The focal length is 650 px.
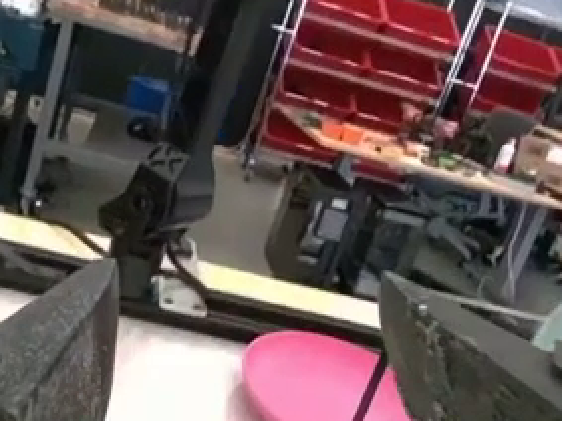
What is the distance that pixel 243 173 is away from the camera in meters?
4.424

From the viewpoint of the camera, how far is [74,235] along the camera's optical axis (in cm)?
74.3

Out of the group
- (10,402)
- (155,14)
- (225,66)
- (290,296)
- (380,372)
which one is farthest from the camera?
(155,14)

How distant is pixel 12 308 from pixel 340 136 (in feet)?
8.898

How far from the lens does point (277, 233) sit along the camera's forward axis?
3.212 m

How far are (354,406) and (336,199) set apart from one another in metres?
2.355

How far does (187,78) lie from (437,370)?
0.524 m

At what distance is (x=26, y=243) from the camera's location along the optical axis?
26.80 inches

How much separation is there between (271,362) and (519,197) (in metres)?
2.811

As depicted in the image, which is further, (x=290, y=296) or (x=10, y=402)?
(x=290, y=296)

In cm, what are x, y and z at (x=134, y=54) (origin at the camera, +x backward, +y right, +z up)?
(-334.0, -79.1, 83.8)

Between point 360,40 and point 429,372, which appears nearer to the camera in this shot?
point 429,372

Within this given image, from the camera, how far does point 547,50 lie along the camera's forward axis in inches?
169.30

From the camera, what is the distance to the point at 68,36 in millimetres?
2533

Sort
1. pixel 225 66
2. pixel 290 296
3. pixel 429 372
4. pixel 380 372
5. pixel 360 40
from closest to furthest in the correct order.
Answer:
pixel 429 372 → pixel 380 372 → pixel 225 66 → pixel 290 296 → pixel 360 40

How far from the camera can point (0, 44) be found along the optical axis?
244.4cm

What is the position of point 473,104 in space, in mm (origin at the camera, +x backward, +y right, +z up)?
(-4330, 1213, 690)

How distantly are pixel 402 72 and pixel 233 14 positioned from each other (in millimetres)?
3867

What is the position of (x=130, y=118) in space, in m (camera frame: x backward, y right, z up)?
(-3.363, -0.815, 0.497)

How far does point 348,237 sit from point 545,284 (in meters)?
1.528

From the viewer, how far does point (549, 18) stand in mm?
4384

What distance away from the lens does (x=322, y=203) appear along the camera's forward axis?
2.928 metres

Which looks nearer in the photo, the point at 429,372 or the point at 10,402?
the point at 10,402
